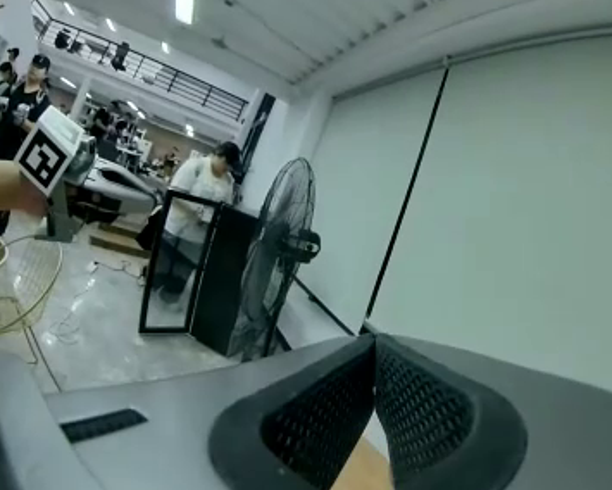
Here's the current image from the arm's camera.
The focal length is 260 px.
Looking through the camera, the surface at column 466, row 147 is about 120 centimeters away.
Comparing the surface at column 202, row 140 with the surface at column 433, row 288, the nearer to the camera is the surface at column 433, row 288.
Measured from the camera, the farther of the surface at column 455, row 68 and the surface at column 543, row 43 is the surface at column 455, row 68.
